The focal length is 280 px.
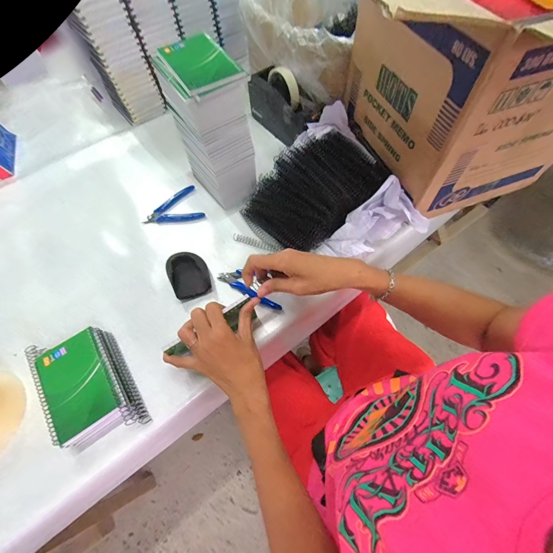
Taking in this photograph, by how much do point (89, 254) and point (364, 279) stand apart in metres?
0.49

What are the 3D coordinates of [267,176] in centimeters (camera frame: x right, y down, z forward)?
(-1.8, -18.6, 52.2)

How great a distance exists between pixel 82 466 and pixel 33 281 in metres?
0.32

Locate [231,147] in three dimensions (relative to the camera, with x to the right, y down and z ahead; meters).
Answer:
(-0.072, -0.209, 0.455)

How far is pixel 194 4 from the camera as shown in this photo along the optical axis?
1.948 feet

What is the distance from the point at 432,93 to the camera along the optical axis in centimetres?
37.6

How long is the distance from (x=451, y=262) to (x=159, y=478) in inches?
57.11

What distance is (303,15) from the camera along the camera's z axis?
690mm

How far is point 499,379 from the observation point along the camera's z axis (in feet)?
0.81

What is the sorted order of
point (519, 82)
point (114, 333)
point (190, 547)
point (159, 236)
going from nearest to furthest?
point (519, 82) < point (114, 333) < point (159, 236) < point (190, 547)

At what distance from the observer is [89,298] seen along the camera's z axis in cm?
48.7

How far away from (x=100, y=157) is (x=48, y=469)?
58.7cm

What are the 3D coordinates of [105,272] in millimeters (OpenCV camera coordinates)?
(-308, -7, 508)

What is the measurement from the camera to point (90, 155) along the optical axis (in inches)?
24.87

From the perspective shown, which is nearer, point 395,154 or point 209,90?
point 209,90

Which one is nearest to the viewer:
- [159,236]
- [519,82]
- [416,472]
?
[416,472]

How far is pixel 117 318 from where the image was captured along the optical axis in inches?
18.37

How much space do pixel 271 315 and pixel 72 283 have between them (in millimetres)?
360

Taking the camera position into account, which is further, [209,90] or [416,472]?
[209,90]

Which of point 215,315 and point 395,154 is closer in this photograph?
point 215,315

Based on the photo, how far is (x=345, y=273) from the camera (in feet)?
1.18

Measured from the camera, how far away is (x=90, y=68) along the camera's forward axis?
66.6 centimetres

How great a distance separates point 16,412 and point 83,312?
0.16 m
